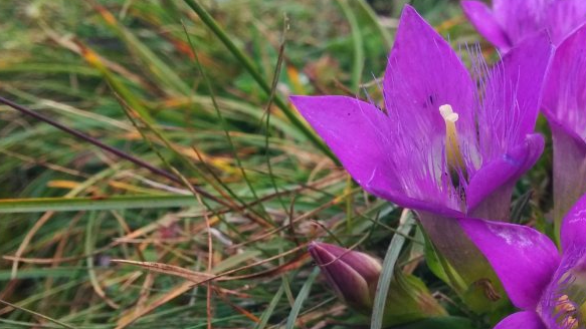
Please, the length of the purple petal located at (425,79) in centimetres? Digits only.
1.9

What would you say the width of the flower bud located at (365,285) is in centimetres? Digits only.
0.8

how far away is the flower bud located at (365,285) from the camera in this shot
Measure in centimetres. Digits only.
13.2

